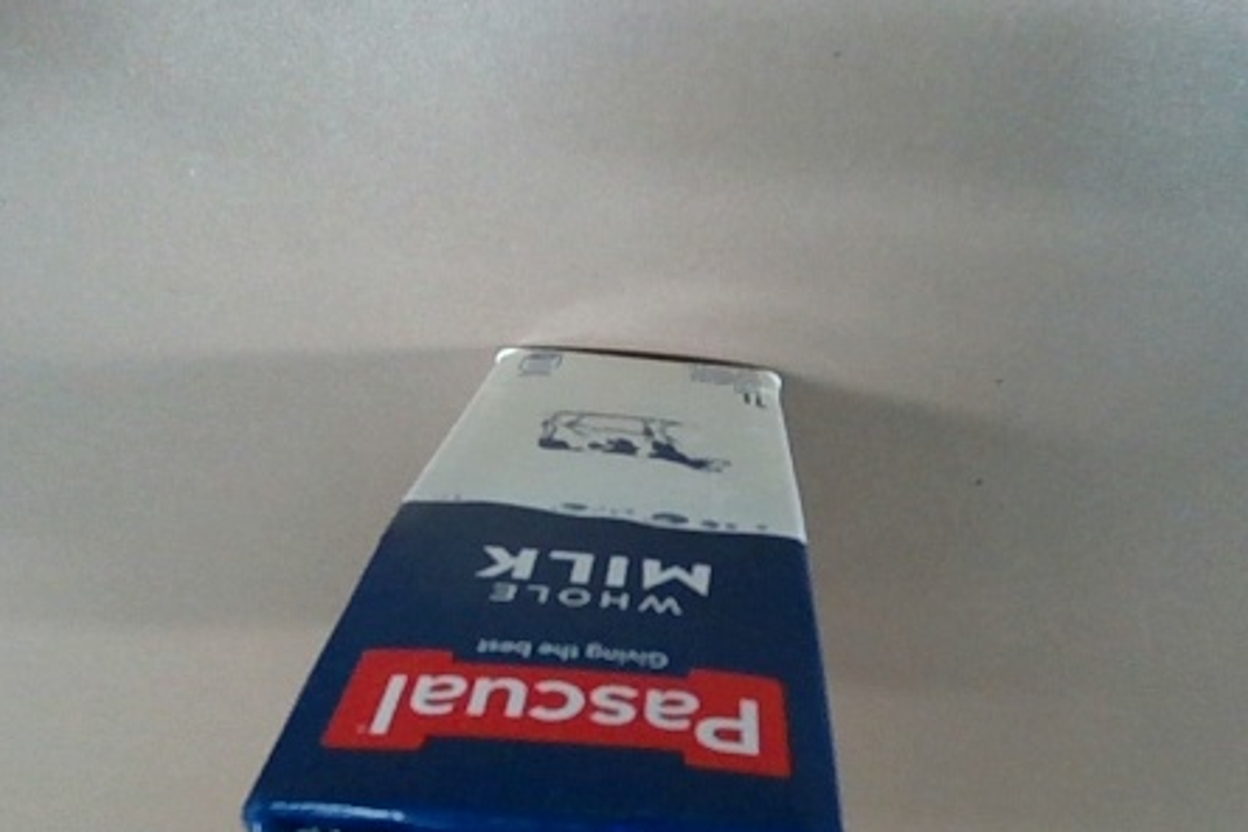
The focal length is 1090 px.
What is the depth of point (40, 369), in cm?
29.8
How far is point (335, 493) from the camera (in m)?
0.313
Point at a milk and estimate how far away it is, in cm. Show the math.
Position in the image: (597, 732)
Edges: (252, 825), (833, 756)
Apparent span = sqrt((833 - 252)**2 + (825 - 756)**2) = 585 px
True span ~ 6.7 cm
Depth = focal length * true span / apparent span = 1090 * 6.7 / 585 = 12.5 cm
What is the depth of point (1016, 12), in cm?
25.3
